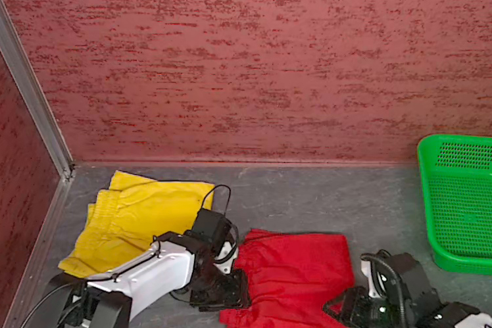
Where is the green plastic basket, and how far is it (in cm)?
(485, 206), 115.2 cm
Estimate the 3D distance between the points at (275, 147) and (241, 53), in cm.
28.5
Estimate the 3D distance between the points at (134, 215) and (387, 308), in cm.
61.2
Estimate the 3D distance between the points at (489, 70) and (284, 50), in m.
0.46
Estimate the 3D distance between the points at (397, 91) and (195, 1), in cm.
48.4
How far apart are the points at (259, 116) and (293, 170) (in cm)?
17.2
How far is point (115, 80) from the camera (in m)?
1.07
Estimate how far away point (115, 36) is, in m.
0.99
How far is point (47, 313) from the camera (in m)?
0.51
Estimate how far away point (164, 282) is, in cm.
63.3
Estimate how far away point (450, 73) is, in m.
1.06
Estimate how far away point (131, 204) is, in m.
1.10
